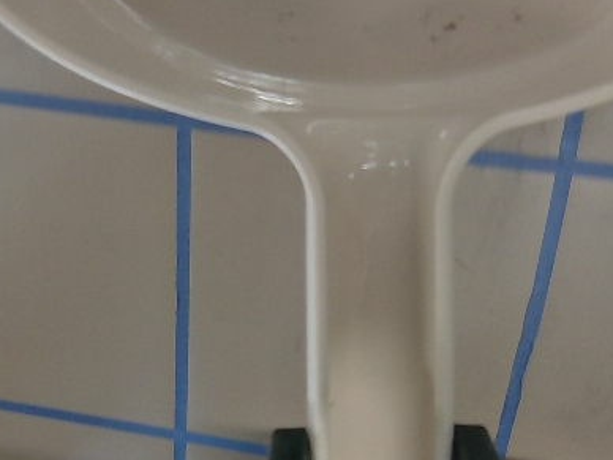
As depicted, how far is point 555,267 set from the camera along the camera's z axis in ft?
1.54

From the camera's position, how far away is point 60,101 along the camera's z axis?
0.49 m

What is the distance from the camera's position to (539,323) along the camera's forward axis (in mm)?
484

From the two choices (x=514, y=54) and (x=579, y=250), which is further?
(x=579, y=250)

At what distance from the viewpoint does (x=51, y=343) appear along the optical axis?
55.6 cm

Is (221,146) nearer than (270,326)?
Yes

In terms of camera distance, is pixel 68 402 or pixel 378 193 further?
pixel 68 402

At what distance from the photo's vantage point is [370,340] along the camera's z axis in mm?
150

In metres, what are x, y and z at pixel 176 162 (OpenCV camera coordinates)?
(-0.086, -0.044, 0.493)

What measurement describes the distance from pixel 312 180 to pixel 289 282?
0.35 m

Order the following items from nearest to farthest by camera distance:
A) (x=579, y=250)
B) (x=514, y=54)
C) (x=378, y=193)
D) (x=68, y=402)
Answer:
(x=378, y=193), (x=514, y=54), (x=579, y=250), (x=68, y=402)

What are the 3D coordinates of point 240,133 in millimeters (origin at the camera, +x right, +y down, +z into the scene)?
(-42, -61, 480)

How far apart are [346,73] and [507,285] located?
0.31 meters

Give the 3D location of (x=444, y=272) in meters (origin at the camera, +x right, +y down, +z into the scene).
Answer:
(0.029, 0.009, 0.153)

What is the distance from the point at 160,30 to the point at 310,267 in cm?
8.5

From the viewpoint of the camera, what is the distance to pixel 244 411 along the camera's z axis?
545mm

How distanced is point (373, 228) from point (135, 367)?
431 millimetres

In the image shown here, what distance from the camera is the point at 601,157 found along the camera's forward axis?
1.458 feet

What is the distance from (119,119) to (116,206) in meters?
0.06

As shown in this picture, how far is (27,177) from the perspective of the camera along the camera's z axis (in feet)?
1.69

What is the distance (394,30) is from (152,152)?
311mm

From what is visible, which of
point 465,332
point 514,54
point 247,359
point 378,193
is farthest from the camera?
point 247,359

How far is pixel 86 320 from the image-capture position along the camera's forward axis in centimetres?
54.4
